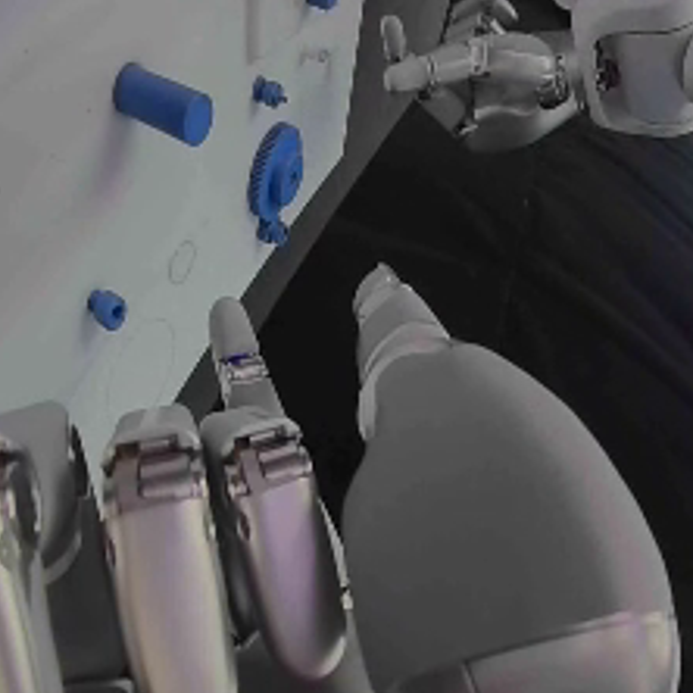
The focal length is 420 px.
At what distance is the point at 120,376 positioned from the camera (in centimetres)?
21.0

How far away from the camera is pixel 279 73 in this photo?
10.14 inches

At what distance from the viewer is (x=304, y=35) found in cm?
26.3

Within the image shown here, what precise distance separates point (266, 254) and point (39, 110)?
0.243 metres

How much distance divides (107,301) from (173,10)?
101 millimetres

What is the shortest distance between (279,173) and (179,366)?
12.8cm

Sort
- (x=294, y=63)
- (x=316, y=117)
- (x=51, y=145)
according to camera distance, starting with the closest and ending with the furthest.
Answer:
1. (x=51, y=145)
2. (x=294, y=63)
3. (x=316, y=117)

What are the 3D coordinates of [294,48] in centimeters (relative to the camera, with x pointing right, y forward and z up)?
(-3.6, 26.2, 16.4)

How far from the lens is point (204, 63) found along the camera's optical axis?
0.603 ft

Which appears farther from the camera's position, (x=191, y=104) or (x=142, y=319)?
(x=142, y=319)

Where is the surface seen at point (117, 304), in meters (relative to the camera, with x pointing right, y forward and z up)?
(-0.097, 0.163, 0.015)

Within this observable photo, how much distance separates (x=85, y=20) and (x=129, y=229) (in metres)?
0.079

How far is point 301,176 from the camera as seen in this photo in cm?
31.5

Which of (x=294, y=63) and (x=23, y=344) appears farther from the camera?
(x=294, y=63)

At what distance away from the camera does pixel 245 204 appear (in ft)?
0.929

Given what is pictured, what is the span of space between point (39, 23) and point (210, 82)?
0.106 m

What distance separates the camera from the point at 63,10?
0.102 meters

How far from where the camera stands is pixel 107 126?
0.139 m

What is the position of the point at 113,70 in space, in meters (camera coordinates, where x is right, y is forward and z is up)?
(-0.086, 0.131, 0.082)

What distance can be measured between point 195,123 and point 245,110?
4.75 inches

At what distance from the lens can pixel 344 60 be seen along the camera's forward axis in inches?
13.67

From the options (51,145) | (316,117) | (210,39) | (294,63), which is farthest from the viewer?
(316,117)

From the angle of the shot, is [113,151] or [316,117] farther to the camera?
[316,117]
